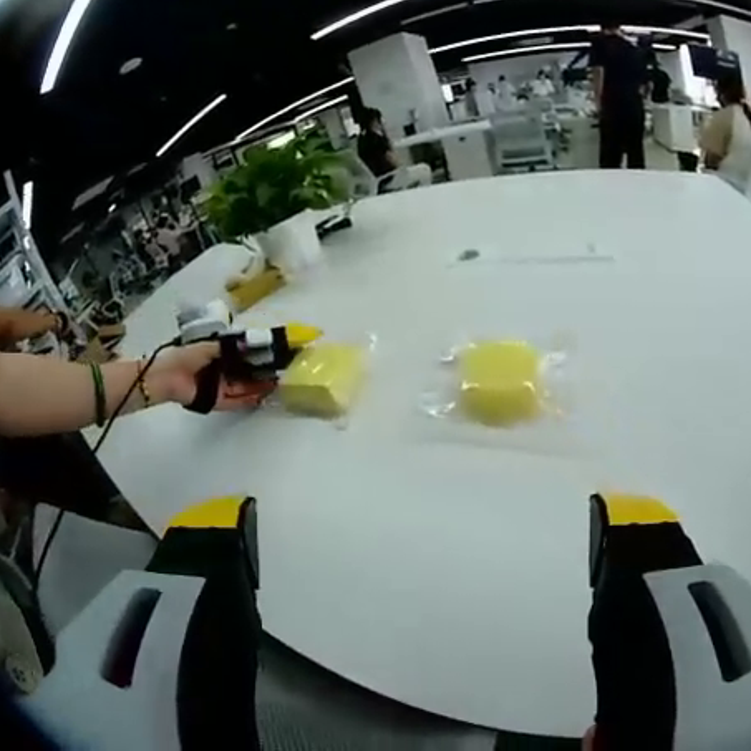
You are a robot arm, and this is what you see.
Q1. How far is the yellow silicone block @ (499,370) located from the potted plant @ (279,183)?
A1. 65.3 cm

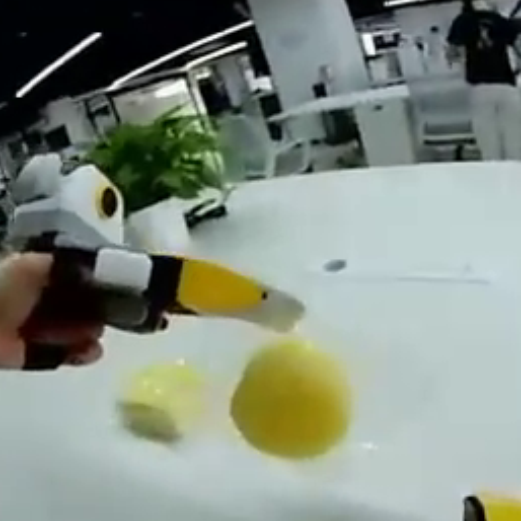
Q2. How far is the round yellow silicone block @ (290,406) located from the leafy green plant @ (159,161)?
A2. 74.3 cm

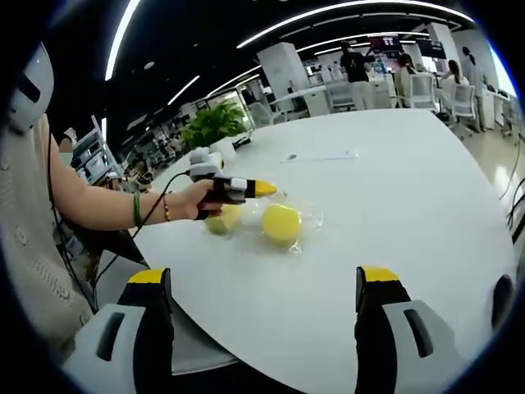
Q3. How far is the round yellow silicone block @ (281,219) located from the smaller pale yellow block @ (219,225)?
A3. 19.1 cm

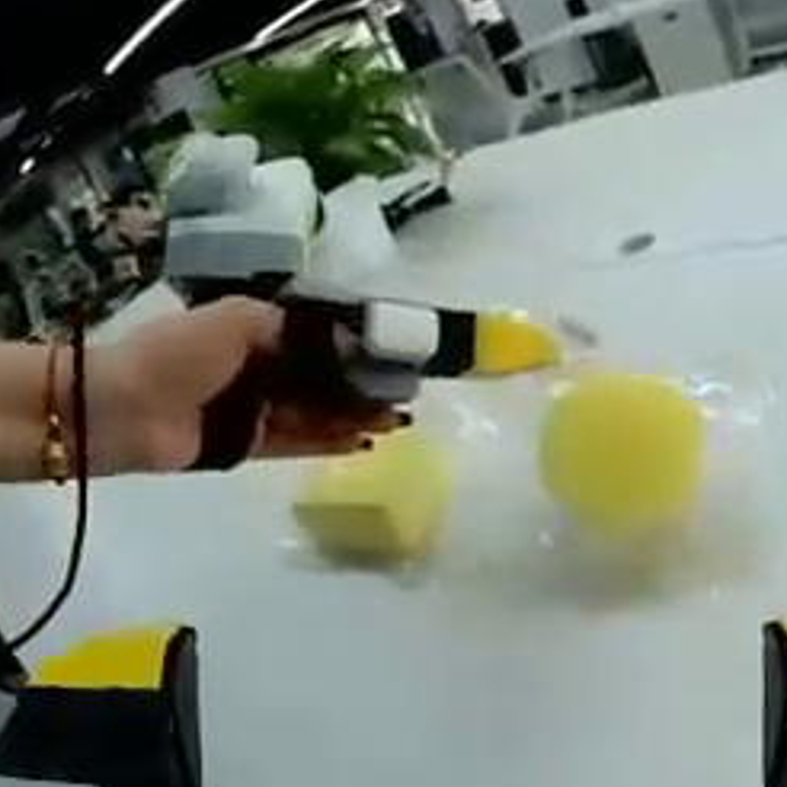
Q4. How far is the round yellow silicone sample @ (622,436) located from the pale yellow block @ (372,507)?
A4. 15.7 cm

